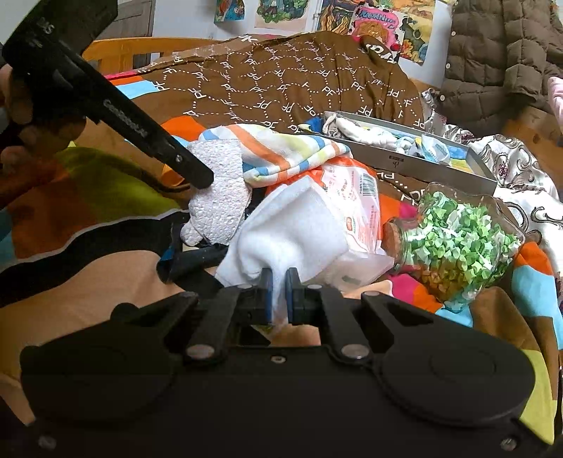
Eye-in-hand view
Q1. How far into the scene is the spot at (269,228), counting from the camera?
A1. Close to 14.1 centimetres.

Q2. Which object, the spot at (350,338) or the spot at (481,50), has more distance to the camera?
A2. That would be the spot at (481,50).

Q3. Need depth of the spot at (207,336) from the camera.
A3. The spot at (207,336) sits about 6.4 centimetres away.

